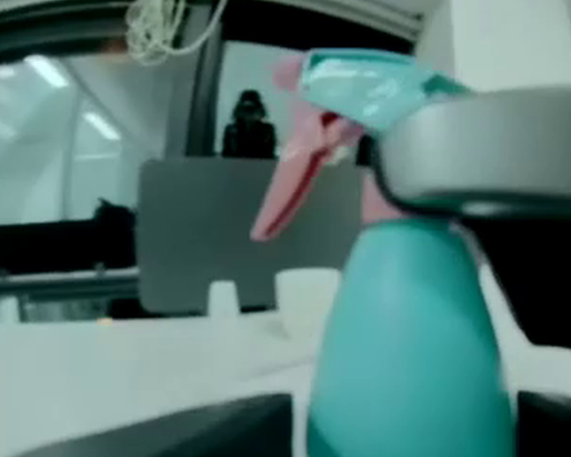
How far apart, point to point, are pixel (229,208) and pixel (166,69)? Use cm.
76.7 cm

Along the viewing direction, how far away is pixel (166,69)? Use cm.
96.4 cm

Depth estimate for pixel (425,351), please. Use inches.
2.1 in

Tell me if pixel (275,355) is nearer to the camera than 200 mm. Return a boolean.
false

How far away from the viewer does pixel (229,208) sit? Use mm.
481 mm

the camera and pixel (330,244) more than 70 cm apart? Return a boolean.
false

